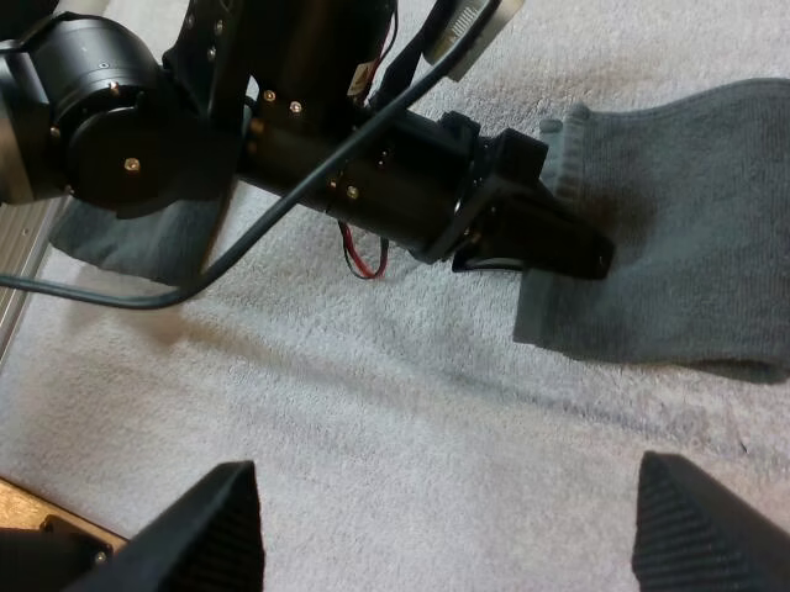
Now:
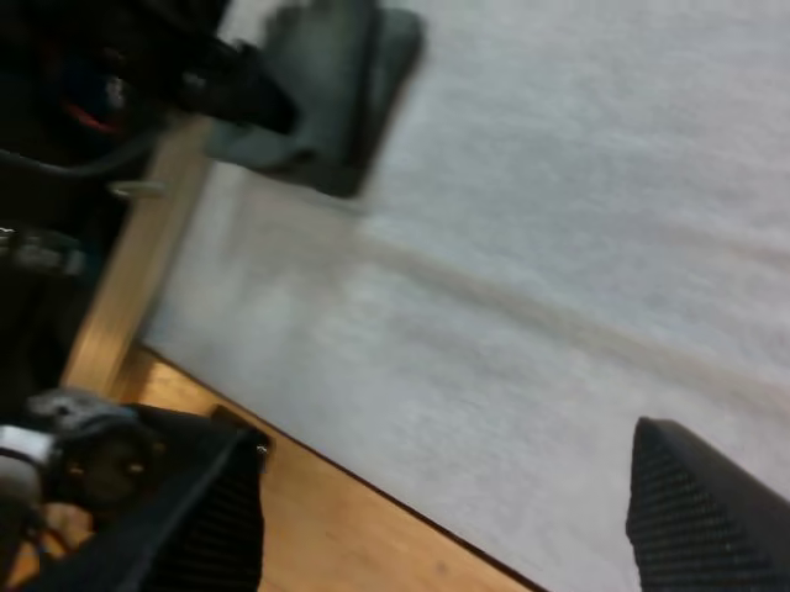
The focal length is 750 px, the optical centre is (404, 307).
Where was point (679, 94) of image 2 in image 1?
hidden
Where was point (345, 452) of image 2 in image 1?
hidden
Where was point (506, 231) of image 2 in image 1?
[351, 294]
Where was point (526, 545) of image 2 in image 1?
out of view
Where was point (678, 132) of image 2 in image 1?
hidden
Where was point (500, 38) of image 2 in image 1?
hidden
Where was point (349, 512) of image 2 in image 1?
out of view
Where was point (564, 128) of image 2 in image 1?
hidden
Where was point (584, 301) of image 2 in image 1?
[429, 357]
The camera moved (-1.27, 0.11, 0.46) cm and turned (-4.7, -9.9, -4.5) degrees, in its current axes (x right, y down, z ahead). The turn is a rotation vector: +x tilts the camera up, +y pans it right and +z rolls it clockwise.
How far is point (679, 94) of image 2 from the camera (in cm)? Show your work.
Same point in image 1: hidden, so can't triangulate
Depth ≈ 41.6 cm
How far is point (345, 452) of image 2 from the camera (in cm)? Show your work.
Same point in image 1: hidden, so can't triangulate
Depth ≈ 49.2 cm
